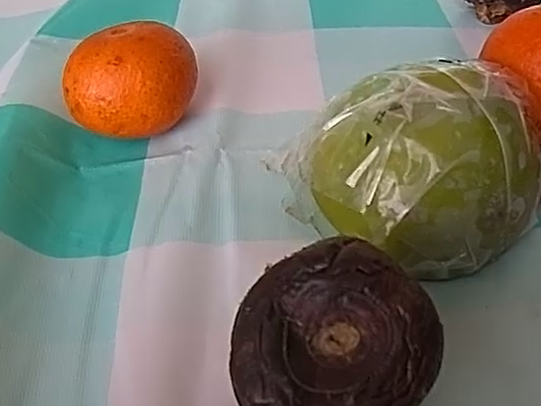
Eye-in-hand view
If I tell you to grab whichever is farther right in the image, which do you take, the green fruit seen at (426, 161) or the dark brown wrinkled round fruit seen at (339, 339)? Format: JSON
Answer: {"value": "the green fruit"}
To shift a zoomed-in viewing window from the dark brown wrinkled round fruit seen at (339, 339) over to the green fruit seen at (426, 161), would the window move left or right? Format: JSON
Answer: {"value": "right"}
